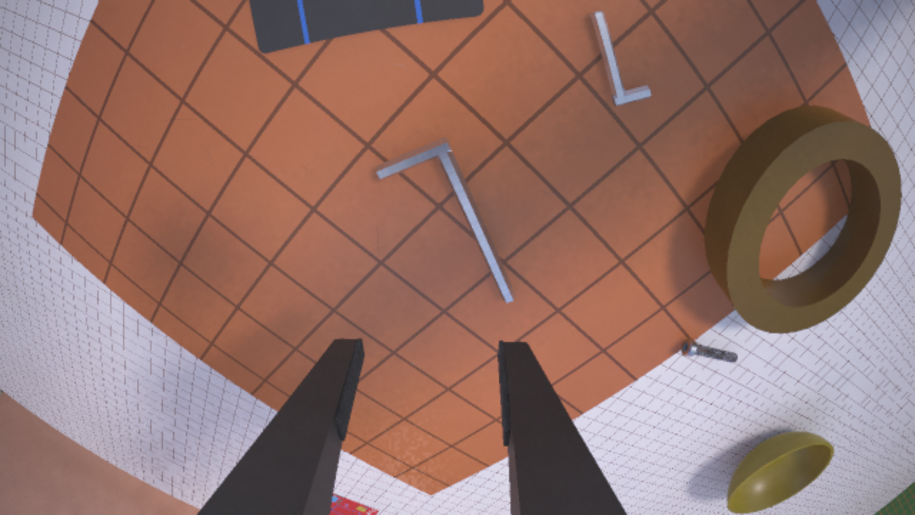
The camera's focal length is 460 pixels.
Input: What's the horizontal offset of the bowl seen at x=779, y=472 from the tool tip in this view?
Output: It's 10.8 inches to the right.
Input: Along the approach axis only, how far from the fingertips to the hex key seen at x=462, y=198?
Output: Around 2.6 inches forward.
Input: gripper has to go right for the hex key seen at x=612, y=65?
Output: yes
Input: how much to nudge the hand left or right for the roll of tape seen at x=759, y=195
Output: For the roll of tape seen at x=759, y=195: 4.9 inches to the right.
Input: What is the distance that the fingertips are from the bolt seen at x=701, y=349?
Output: About 6.4 inches from the bolt seen at x=701, y=349.
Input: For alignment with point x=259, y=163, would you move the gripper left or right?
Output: Hmm, left.
